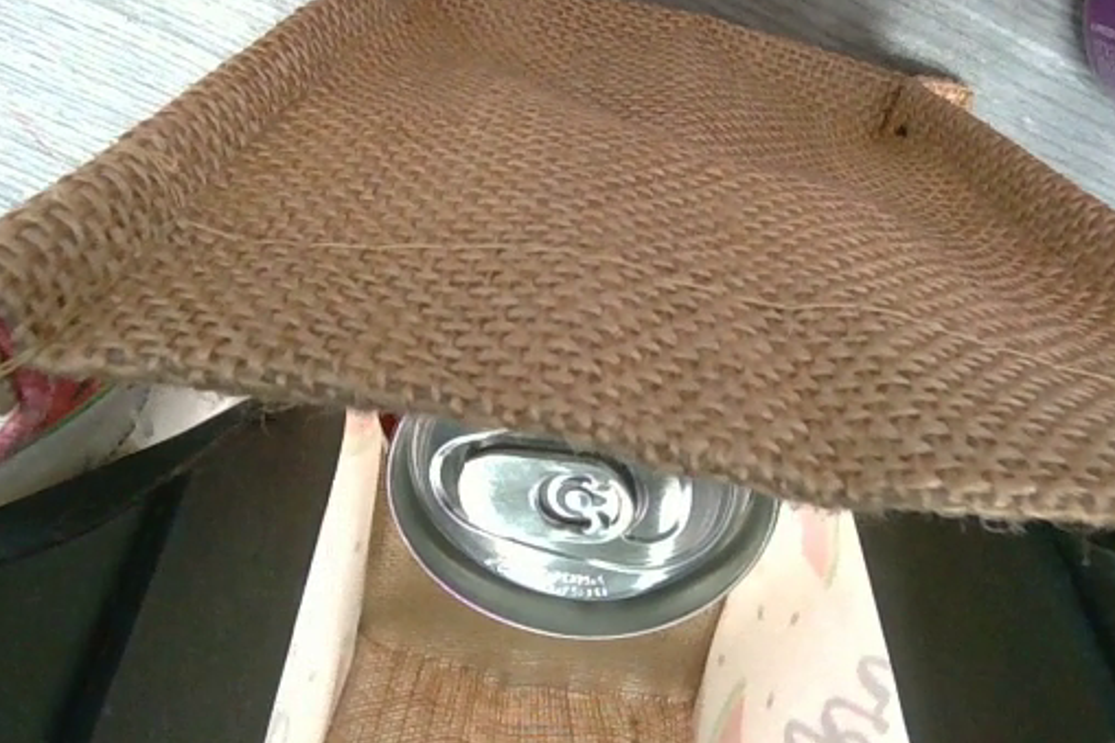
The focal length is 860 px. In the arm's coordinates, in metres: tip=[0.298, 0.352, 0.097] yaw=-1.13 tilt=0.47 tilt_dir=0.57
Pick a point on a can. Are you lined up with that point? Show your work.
Can: pixel (599, 630)
Where the gripper would land: (584, 391)
Gap right in the image ≈ 0.004 m
Gap up in the image ≈ -0.022 m
Image right, in the arm's axes = (cos(yaw), sin(yaw)) = (cos(-1.13), sin(-1.13)) = (0.427, -0.904)
Image up, in the arm's axes = (-sin(yaw), cos(yaw)) = (0.904, 0.427)
Move = gap right × image right + gap up × image up = 0.004 × (0.427, -0.904) + (-0.022) × (0.904, 0.427) = (-0.018, -0.013) m
Goal = tip + move = (0.298, 0.352) + (-0.018, -0.013) = (0.280, 0.339) m
Distance to move = √((-0.018)² + (-0.013)²) = 0.022 m
Lined up (within 0.02 m)? 0.022 ≥ 0.02, so no
